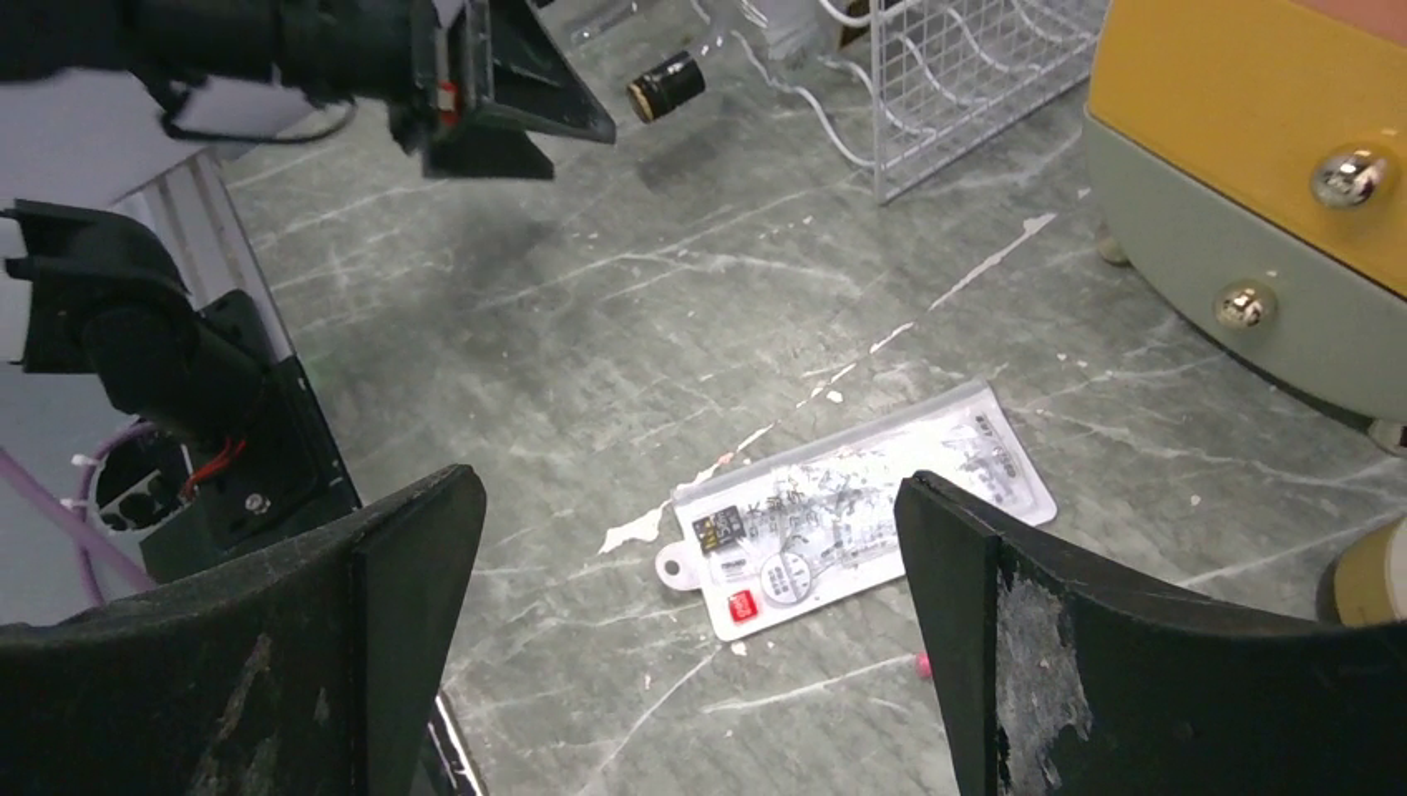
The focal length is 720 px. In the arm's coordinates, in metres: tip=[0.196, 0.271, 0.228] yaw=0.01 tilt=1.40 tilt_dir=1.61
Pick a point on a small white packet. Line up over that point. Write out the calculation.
Small white packet: at (788, 546)
Going straight down, the gripper lands at: (790, 667)
Offset right in the image ≈ 0.003 m
Offset up in the image ≈ 0.057 m
Image right, in the arm's axes = (cos(yaw), sin(yaw)) = (cos(0.01), sin(0.01)) = (1.000, 0.010)
Image up, in the arm's axes = (-sin(yaw), cos(yaw)) = (-0.010, 1.000)
Move = offset right · image right + offset up · image up = 0.003 · (1.000, 0.010) + 0.057 · (-0.010, 1.000) = (0.002, 0.057) m
New position = tip + move = (0.196, 0.271) + (0.002, 0.057) = (0.198, 0.328) m
Length of the move = √(0.002² + 0.057²) = 0.057 m
Lined up already (within 0.02 m)? 0.057 ≥ 0.02, so no
